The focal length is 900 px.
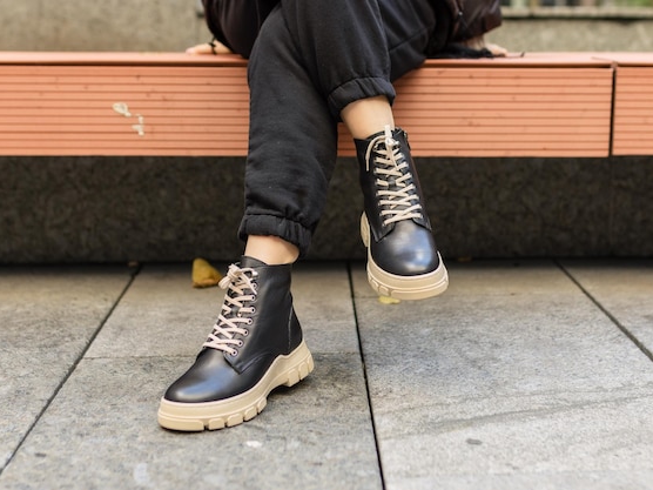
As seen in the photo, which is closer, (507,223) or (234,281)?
(234,281)

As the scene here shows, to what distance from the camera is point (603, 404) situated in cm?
168

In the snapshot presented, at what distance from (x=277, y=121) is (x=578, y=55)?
121cm

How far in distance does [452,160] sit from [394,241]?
3.30 feet

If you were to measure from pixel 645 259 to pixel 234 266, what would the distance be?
162 centimetres

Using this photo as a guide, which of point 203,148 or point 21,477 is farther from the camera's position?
point 203,148

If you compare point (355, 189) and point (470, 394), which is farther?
point (355, 189)

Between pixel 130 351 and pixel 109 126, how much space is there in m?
0.61

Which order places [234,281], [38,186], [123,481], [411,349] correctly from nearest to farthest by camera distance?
[123,481] < [234,281] < [411,349] < [38,186]

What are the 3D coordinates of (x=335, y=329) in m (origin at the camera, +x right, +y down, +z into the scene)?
(0.02, 0.20, 2.16)

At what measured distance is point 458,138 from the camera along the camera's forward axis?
89.1 inches

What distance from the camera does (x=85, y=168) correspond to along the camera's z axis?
265 cm

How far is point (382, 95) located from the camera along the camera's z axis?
5.82ft

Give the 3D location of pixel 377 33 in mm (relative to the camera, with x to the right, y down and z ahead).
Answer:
(102, -423, 1790)

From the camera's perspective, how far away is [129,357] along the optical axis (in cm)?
197

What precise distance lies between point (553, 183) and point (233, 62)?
1060 millimetres

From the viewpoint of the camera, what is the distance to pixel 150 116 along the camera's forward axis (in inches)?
89.3

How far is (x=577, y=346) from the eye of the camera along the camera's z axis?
2.01 meters

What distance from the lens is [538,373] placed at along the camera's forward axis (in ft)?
6.07

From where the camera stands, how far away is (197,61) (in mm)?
2242

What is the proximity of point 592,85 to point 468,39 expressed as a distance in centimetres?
37

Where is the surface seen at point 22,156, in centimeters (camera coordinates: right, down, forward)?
(-88, -26, 262)

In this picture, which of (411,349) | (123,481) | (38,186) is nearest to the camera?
(123,481)
